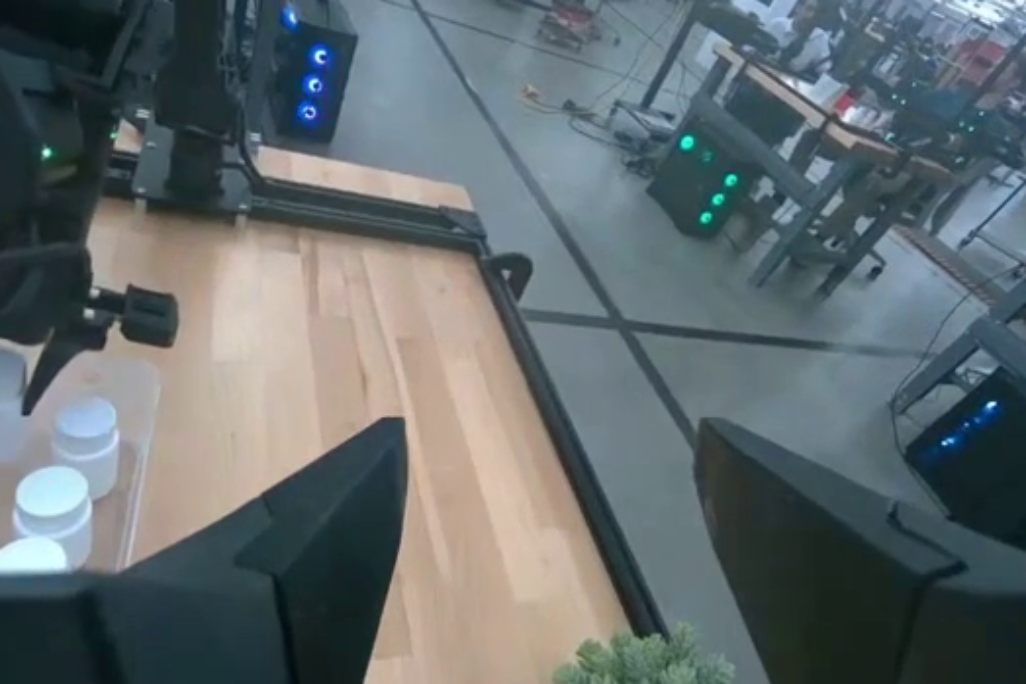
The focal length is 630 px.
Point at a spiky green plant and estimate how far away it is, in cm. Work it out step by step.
Position in the image: (635, 669)
Edges: (574, 662), (727, 662)
Apparent size = 727 - 574 = 153 px
Physical size ≈ 9.5 cm
Distance = focal length * physical size / apparent size = 630 * 9.5 / 153 = 39.1 cm
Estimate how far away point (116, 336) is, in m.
0.57
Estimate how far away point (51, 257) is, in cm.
34.0
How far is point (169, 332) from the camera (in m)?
0.42
